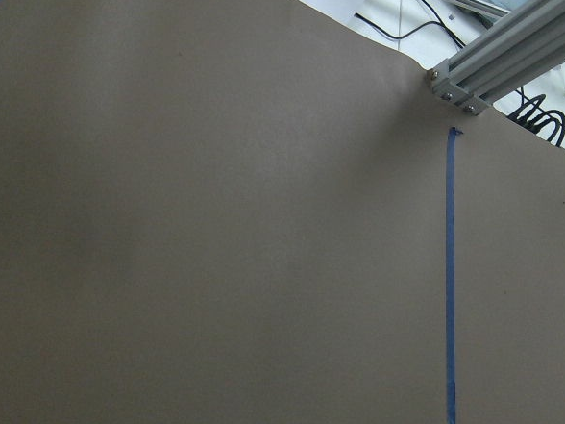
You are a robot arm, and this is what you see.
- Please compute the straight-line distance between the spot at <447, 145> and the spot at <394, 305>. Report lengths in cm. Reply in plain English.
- Going straight from the spot at <447, 145> to the spot at <394, 305> covers 18.8 cm.
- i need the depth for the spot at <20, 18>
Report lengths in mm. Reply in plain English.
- The distance from the camera to the spot at <20, 18> is 288 mm.
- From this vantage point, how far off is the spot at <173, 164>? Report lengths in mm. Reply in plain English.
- The spot at <173, 164> lies at roughly 307 mm from the camera.
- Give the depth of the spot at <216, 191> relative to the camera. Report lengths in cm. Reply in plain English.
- From where the picture was taken, the spot at <216, 191> is about 31.7 cm away.
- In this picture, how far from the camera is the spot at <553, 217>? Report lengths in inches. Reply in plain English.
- From the viewpoint of this photo, the spot at <553, 217> is 20.0 in away.
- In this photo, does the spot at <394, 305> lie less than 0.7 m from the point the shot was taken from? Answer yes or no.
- Yes
